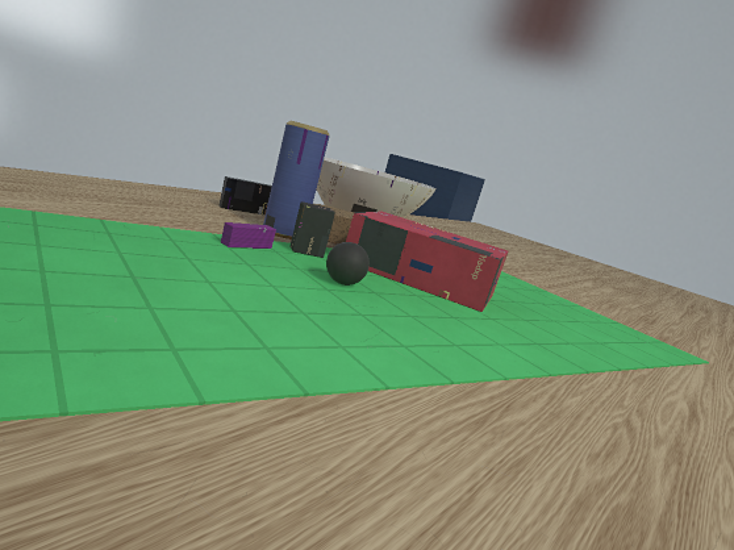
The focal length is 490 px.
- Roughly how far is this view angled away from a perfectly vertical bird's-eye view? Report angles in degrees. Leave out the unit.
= 77
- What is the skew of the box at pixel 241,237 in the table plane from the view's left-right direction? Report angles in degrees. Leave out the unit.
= 50
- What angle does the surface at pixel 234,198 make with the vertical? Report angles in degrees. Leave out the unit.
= 0
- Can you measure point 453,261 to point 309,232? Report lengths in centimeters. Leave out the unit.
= 15
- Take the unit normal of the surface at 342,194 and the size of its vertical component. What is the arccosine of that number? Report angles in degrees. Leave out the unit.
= 52
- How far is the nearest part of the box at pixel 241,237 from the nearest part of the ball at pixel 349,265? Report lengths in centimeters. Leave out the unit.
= 8
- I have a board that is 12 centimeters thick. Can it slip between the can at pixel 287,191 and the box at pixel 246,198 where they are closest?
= no
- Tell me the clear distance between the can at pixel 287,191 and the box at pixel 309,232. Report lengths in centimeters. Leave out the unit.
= 4
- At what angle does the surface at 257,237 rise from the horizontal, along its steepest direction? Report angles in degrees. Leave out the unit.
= 90
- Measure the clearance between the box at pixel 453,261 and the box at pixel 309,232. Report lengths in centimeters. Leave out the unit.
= 2
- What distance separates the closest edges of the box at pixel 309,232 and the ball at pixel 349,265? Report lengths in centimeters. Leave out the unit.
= 7
